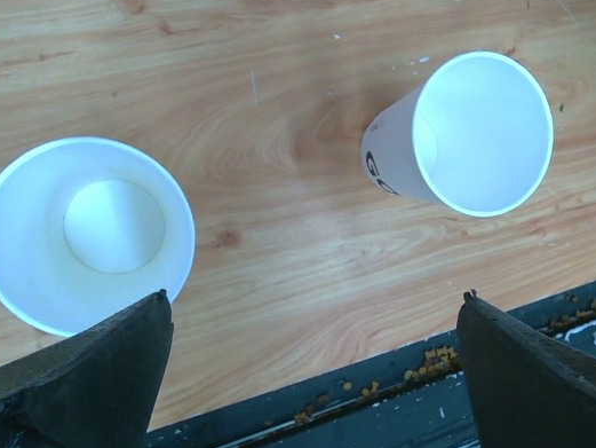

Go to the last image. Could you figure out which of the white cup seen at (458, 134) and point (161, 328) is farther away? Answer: The white cup seen at (458, 134)
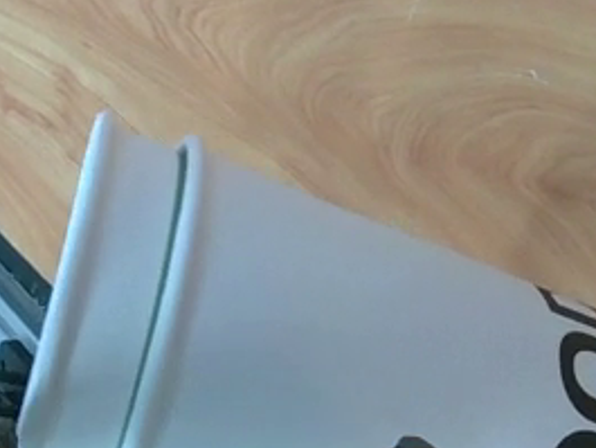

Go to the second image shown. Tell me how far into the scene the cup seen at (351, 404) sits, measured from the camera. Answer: Roughly 167 millimeters
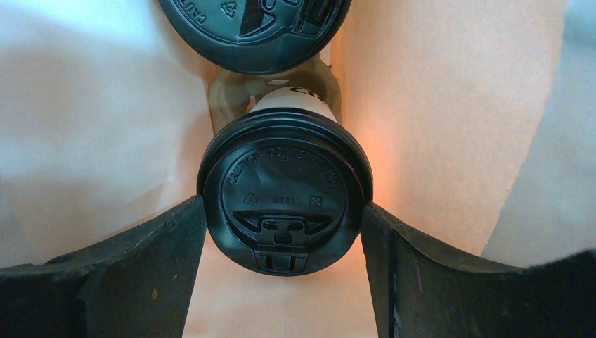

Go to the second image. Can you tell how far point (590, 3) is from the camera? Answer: Roughly 276 millimeters
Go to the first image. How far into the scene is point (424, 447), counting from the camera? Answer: Roughly 389 millimeters
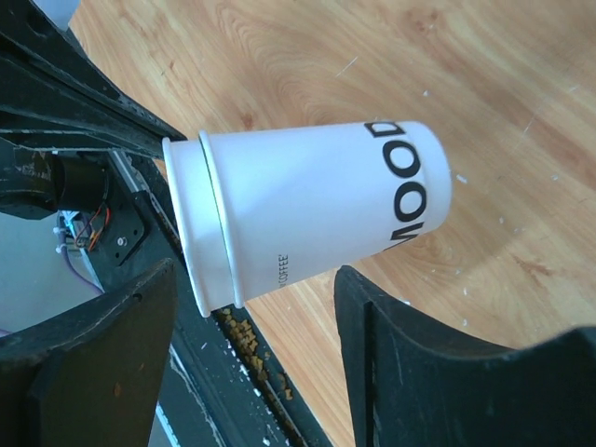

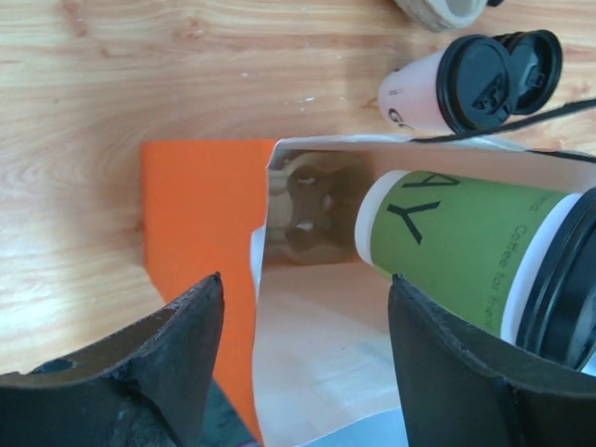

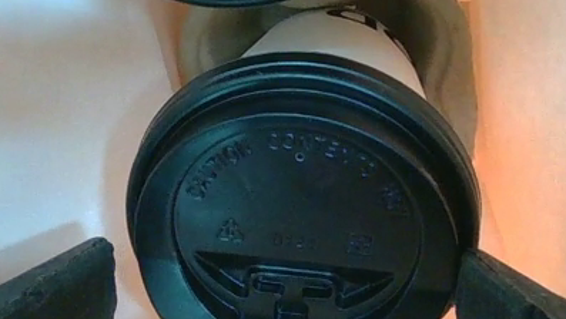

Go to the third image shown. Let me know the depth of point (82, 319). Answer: Roughly 64 millimeters
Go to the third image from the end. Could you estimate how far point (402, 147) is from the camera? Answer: Roughly 186 millimeters
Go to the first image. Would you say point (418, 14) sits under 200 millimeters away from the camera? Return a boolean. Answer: False
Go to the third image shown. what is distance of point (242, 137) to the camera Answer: Roughly 132 millimeters
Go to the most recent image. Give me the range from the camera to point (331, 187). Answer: Roughly 149 millimeters
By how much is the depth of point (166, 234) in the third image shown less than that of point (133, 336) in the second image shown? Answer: 52 millimeters
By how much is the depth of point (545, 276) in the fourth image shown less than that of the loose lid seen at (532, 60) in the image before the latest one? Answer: 220 millimeters
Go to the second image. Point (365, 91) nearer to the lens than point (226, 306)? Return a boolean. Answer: False
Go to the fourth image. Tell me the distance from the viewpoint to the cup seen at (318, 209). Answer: Roughly 168 millimeters
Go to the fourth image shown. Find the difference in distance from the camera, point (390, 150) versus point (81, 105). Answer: Roughly 31 millimeters
